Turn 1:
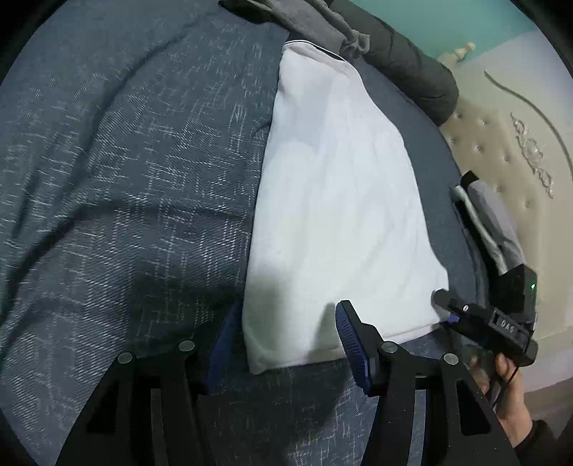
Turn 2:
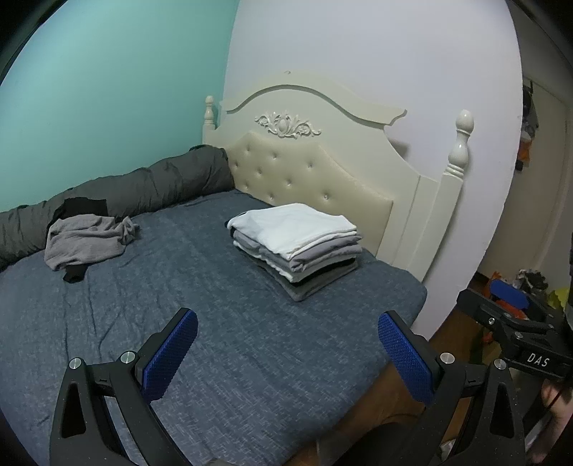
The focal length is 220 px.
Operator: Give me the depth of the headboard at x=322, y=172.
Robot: 80.5 centimeters
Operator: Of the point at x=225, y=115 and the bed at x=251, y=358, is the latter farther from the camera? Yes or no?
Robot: No
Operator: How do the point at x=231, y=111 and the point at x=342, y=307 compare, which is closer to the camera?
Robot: The point at x=342, y=307
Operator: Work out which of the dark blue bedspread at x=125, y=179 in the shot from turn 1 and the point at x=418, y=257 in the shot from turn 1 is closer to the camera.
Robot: The dark blue bedspread at x=125, y=179 in the shot from turn 1
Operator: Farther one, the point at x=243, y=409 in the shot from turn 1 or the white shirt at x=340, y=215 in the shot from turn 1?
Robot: The white shirt at x=340, y=215 in the shot from turn 1
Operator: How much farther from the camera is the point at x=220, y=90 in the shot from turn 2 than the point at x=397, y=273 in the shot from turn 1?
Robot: 103.8 centimeters
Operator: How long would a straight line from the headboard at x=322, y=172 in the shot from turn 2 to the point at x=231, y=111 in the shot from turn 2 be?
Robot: 68.0 centimeters
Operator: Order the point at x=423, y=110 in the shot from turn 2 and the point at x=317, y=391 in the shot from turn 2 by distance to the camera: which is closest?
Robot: The point at x=317, y=391 in the shot from turn 2
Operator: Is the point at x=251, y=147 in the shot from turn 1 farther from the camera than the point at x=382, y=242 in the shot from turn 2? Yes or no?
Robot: No
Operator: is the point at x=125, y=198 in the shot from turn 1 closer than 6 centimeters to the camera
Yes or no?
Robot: No
